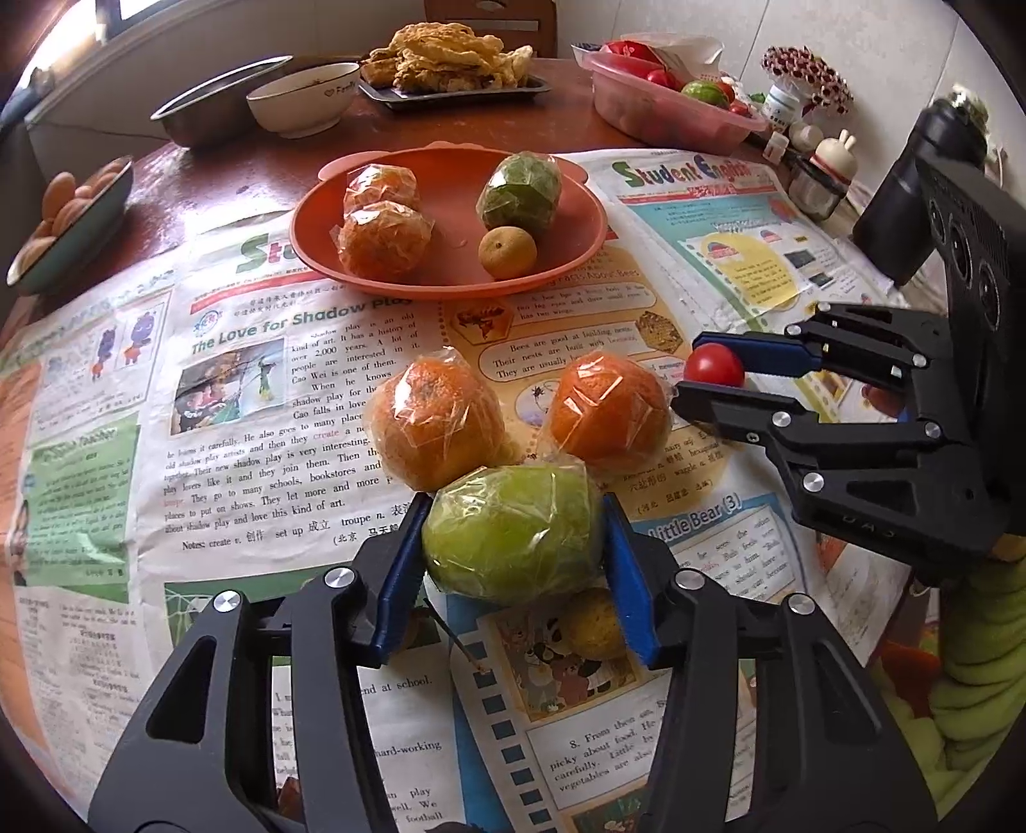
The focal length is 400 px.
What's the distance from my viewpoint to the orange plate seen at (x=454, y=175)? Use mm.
209 mm
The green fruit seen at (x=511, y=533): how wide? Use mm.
46 mm
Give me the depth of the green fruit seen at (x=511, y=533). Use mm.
89 mm
